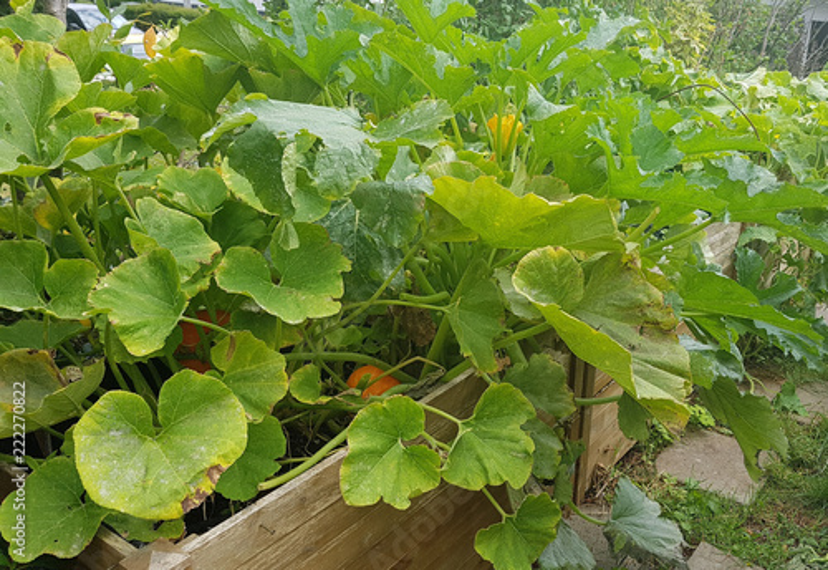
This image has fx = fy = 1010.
**Question:** What's the depth of the green stem at column 350, row 358 in this frame?
Options: 1.65 m | 0.41 m | 0.82 m | 3.32 m
**Answer:** 1.65 m

**Question:** distance camera the orange pumpkin fruit at column 371, row 376
Options: 1.70 m | 0.37 m | 0.79 m | 3.67 m
**Answer:** 1.70 m

**Question:** Need depth of the stepping stone at column 709, row 464 from the camera.
Options: 9.84 m | 5.41 m | 17.91 m | 2.97 m
**Answer:** 2.97 m

**Question:** Please tell me the depth of the lobed pumpkin leaf at column 163, row 451 as seen from the camera.
Options: 2.64 m | 1.27 m
**Answer:** 1.27 m

**Question:** Looking at this photo, is pixel column 38, row 62 farther from the camera than pixel column 527, row 373?
Options: Yes | No
**Answer:** No

**Question:** The stepping stone at column 709, row 464 is how far from the green stem at column 350, row 358?
Options: 0.73 m | 1.11 m | 0.48 m | 1.69 m
**Answer:** 1.69 m

